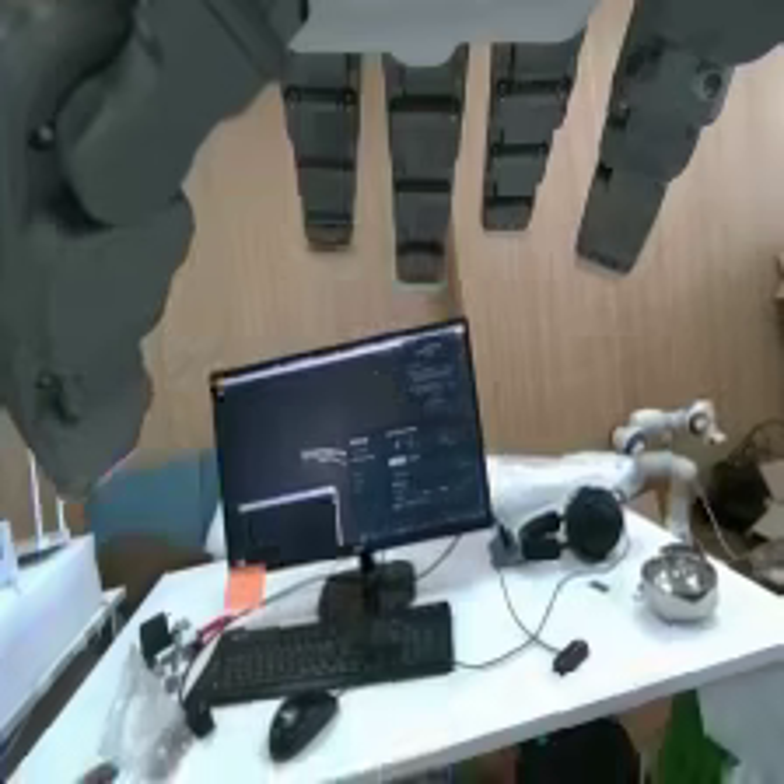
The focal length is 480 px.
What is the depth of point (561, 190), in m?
2.50
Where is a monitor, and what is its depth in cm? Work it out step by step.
Location: (372, 446)
Edges: (219, 465), (479, 428)
Size in pixels = sqrt((479 - 219)**2 + (465 - 428)**2) = 263 px
True size ~ 53.0 cm
Depth = focal length * true size / size in pixels = 480 * 53.0 / 263 = 96.7 cm
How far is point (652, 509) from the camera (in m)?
2.02
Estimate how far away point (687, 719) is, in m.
1.12
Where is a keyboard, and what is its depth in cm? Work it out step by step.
Location: (246, 666)
Edges: (204, 671), (450, 637)
Size in pixels = sqrt((450 - 204)**2 + (671 - 637)**2) = 248 px
True size ~ 42.6 cm
Depth = focal length * true size / size in pixels = 480 * 42.6 / 248 = 82.5 cm
